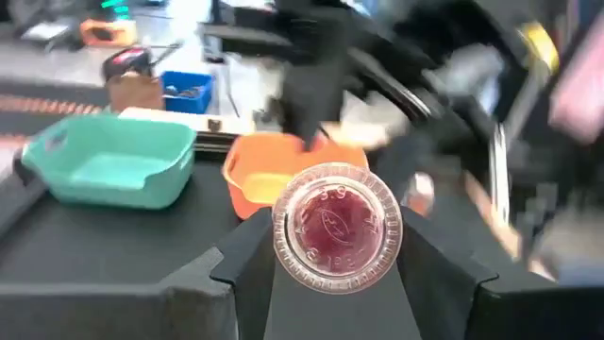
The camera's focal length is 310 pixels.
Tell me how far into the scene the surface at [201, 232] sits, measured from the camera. approximately 42.5 cm
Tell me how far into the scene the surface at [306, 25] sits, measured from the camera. approximately 19.8 cm
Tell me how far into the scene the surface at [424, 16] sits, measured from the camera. approximately 19.5 cm
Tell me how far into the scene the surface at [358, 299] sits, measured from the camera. approximately 36.8 cm
